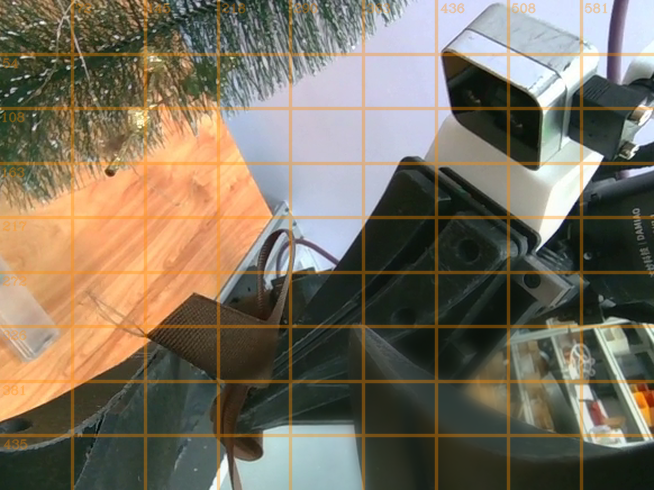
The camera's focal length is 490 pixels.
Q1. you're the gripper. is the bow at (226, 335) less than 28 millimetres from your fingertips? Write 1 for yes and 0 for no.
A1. 1

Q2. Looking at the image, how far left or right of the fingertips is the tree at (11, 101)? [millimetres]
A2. left by 122

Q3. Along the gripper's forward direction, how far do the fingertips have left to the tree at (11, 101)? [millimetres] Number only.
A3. 126

